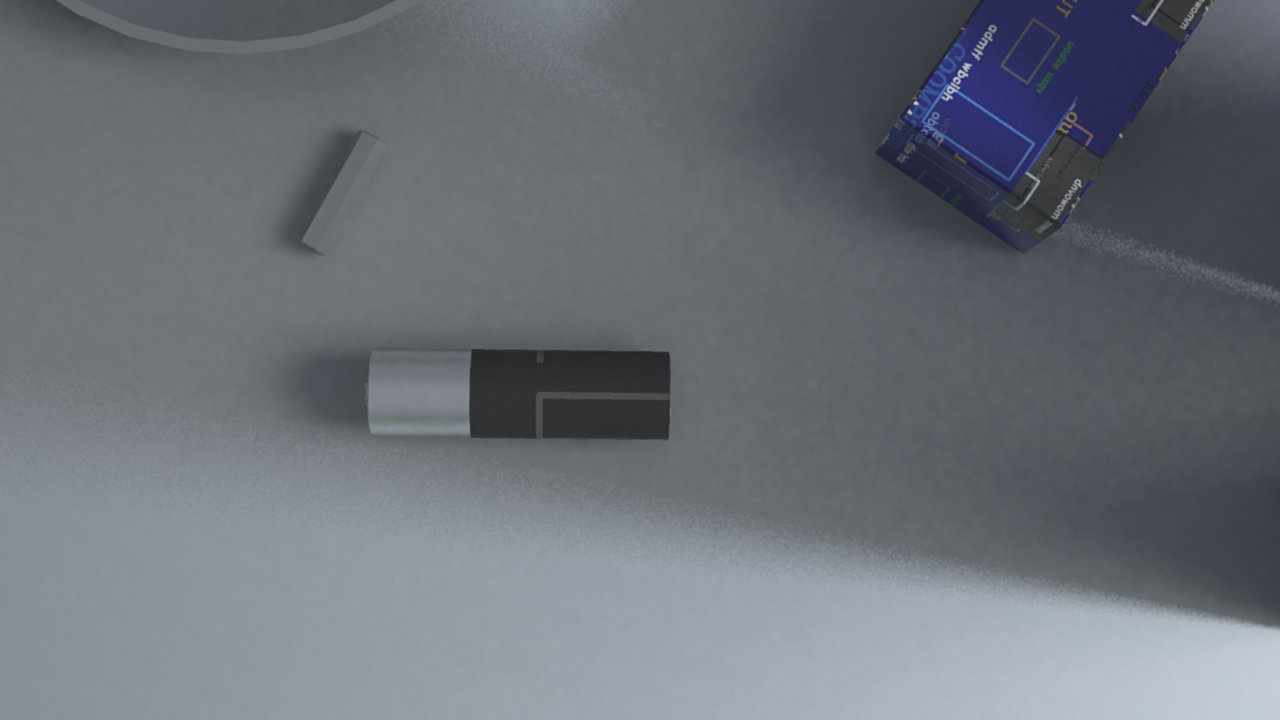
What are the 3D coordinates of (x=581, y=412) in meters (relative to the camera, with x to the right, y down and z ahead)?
(-0.014, 0.012, 0.464)

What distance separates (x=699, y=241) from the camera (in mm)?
489

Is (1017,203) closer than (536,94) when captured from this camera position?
Yes

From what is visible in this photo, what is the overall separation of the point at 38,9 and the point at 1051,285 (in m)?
0.26

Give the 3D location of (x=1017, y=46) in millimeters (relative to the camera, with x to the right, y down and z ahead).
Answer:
(85, -71, 454)

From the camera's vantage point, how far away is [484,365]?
46.5 centimetres

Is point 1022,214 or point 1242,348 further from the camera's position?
point 1242,348

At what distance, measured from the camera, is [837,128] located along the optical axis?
19.39 inches

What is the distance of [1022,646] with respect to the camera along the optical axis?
1.578ft

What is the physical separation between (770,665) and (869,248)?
0.10 meters

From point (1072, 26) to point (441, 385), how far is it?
165mm

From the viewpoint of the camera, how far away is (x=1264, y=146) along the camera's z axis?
0.49m

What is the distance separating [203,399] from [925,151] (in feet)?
0.59

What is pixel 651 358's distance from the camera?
0.47 m

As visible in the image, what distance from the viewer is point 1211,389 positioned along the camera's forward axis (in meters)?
0.49

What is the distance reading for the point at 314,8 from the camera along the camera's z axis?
0.47m
